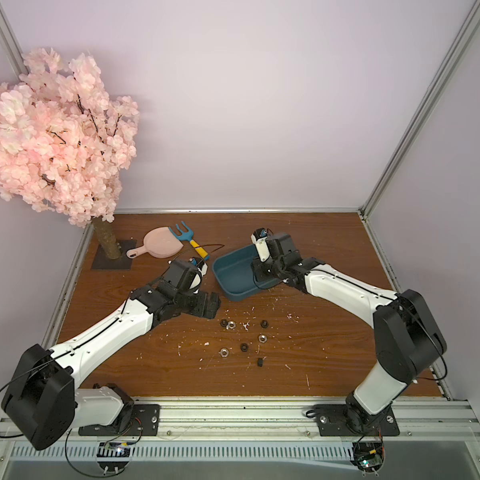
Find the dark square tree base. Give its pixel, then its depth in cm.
(124, 262), 107.3 cm
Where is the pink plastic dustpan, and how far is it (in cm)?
(159, 242), 113.5 cm
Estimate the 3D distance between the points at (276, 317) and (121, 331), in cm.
57.0
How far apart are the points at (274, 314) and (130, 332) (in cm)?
54.9
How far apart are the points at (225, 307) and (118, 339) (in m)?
0.500
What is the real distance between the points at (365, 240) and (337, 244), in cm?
11.3
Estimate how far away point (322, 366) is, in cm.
83.2
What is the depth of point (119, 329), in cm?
51.3
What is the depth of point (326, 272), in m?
0.609
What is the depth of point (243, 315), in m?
0.940
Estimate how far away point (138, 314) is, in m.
0.549
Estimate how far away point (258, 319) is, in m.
0.927
